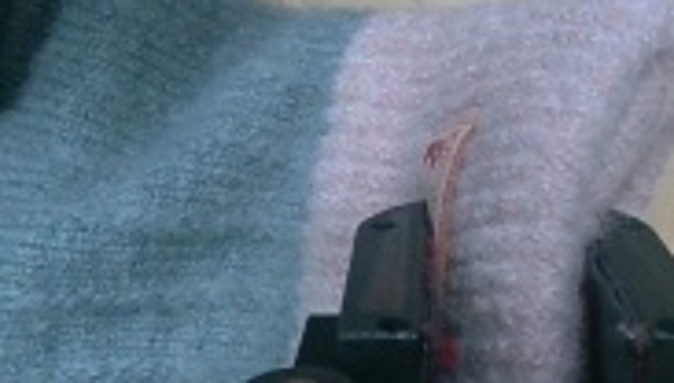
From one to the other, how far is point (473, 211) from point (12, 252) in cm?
7.3

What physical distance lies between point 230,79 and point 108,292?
0.046 m

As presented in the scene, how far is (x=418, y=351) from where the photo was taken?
0.241 feet

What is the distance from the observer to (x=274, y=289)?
0.406ft

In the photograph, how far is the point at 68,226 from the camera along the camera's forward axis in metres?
0.131

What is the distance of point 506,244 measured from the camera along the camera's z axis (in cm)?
9.3

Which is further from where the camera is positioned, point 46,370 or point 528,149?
point 46,370

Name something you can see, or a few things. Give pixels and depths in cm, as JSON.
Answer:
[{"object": "knitted glove", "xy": [101, 215], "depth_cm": 13.2}]

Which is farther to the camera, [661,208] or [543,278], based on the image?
[661,208]

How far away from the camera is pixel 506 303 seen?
3.51 inches

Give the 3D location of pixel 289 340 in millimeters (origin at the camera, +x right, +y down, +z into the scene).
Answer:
(-7, 22, 119)

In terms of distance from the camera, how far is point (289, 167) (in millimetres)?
137

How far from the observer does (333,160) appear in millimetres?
133

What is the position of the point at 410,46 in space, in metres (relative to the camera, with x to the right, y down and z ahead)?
(0.013, -0.026, 0.143)

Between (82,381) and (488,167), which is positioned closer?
(488,167)

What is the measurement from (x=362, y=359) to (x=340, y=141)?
0.211ft

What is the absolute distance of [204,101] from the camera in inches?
5.83
